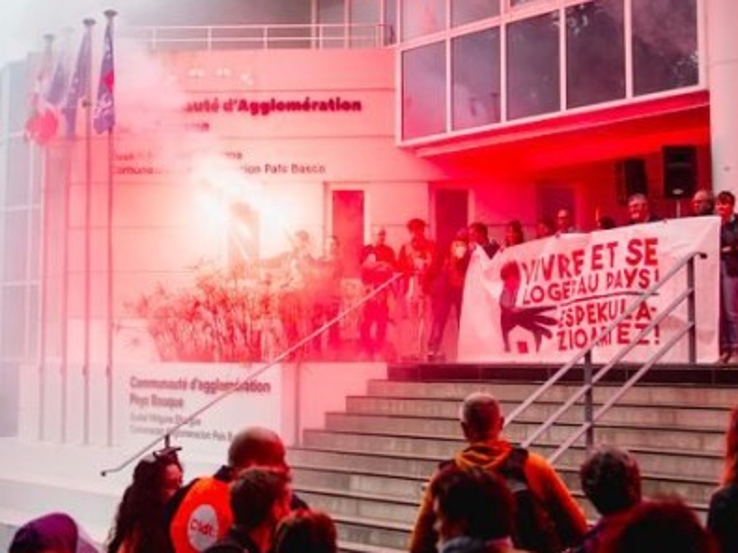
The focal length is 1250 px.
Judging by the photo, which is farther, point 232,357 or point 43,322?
point 43,322

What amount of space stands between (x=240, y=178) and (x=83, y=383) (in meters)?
4.61

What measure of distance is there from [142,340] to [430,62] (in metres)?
6.00

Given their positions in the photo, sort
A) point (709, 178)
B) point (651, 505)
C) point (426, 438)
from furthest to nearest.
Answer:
point (709, 178)
point (426, 438)
point (651, 505)

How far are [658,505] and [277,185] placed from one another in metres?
16.8

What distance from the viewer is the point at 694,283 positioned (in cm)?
1157

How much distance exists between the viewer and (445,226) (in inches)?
780

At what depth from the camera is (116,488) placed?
14.6 meters

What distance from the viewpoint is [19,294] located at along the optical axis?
26556mm

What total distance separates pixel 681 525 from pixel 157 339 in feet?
45.7

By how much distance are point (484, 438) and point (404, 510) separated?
5.39 meters

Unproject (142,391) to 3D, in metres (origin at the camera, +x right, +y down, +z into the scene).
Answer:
(-2.84, 1.44, 15.88)

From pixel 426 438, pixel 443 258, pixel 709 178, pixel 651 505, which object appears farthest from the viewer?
pixel 709 178

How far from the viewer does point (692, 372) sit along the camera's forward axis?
11.1 meters

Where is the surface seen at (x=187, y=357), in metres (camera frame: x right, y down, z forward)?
(-2.32, 1.04, 16.15)

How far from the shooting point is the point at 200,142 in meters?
19.9

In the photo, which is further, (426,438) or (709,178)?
(709,178)

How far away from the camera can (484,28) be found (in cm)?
1790

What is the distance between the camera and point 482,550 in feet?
12.1

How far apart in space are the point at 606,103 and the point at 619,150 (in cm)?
252

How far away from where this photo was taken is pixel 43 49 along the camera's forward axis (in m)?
20.5

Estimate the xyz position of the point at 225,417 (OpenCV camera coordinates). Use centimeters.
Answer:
(-165, 162, 1449)
